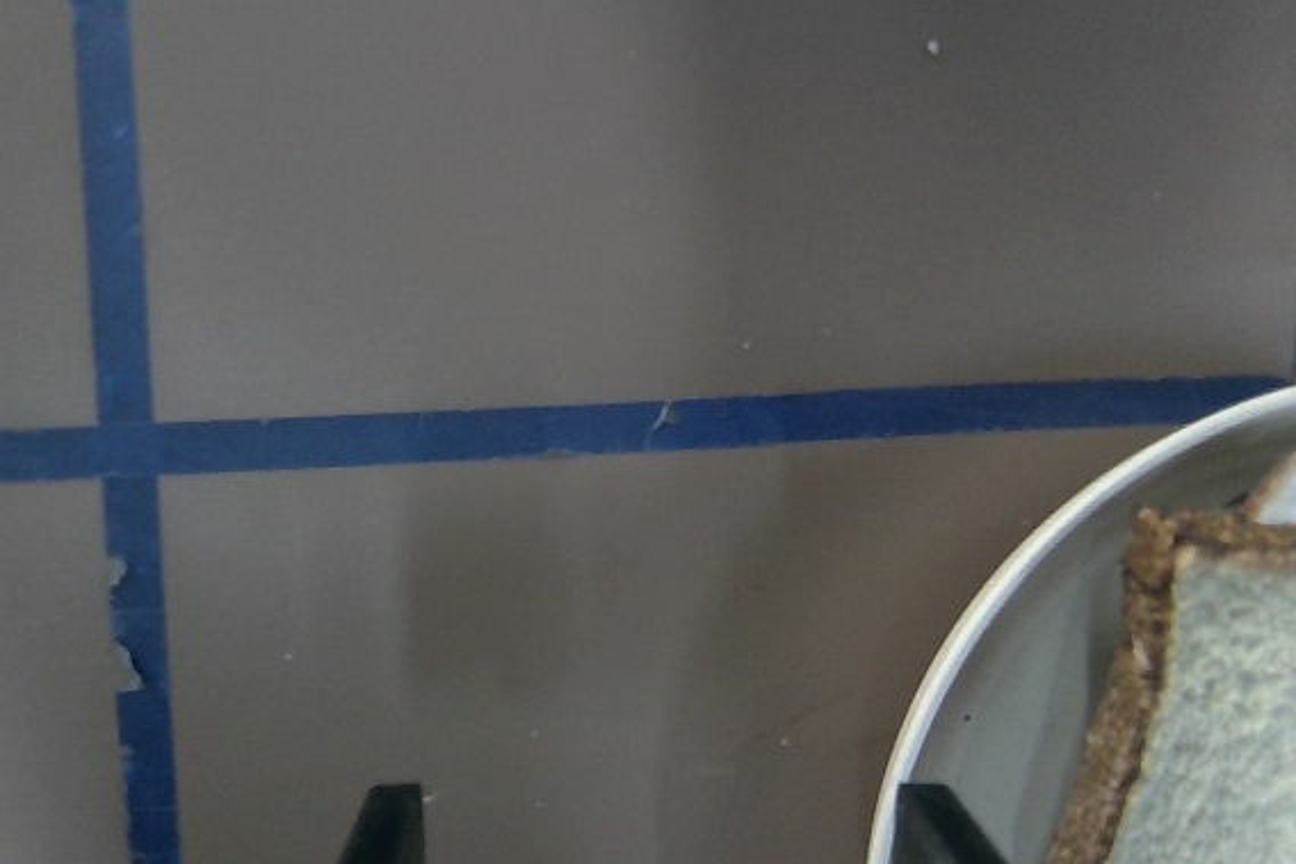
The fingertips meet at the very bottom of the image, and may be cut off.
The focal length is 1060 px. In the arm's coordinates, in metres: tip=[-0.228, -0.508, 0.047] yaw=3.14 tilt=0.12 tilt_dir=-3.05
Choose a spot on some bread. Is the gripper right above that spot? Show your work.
Bread: pixel (1205, 771)
Spot straight below the gripper: (603, 714)
Offset right in the image ≈ 0.102 m
Offset up in the image ≈ -0.004 m
Image right, in the arm's axes = (cos(yaw), sin(yaw)) = (cos(3.14), sin(3.14)) = (-1.000, 0.002)
Image up, in the arm's axes = (-sin(yaw), cos(yaw)) = (-0.002, -1.000)
Move = offset right × image right + offset up × image up = 0.102 × (-1.000, 0.002) + (-0.004) × (-0.002, -1.000) = (-0.102, 0.004) m
Target = tip + move = (-0.228, -0.508) + (-0.102, 0.004) = (-0.330, -0.504) m
Distance to move = √((-0.102)² + 0.004²) = 0.102 m
Lined up (within 0.02 m)? 0.102 ≥ 0.02, so no
